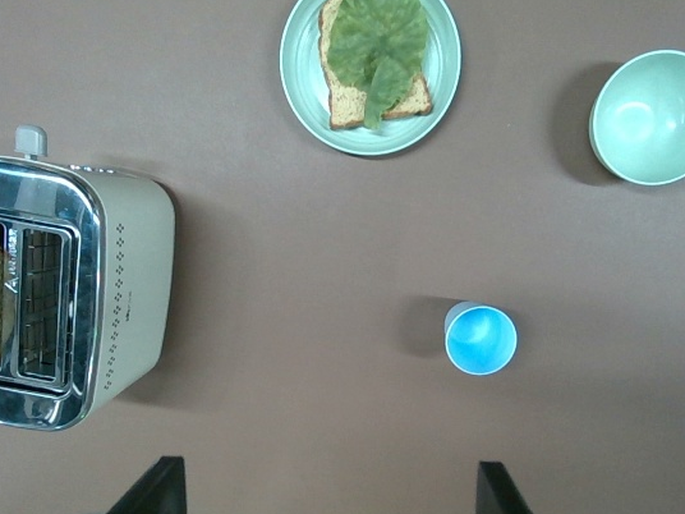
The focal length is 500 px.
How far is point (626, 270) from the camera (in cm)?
59.9
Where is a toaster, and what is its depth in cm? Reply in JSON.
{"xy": [84, 232], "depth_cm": 43.4}
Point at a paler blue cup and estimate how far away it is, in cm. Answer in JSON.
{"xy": [479, 333], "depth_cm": 60.9}
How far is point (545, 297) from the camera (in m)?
0.61
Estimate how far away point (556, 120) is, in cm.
56.9
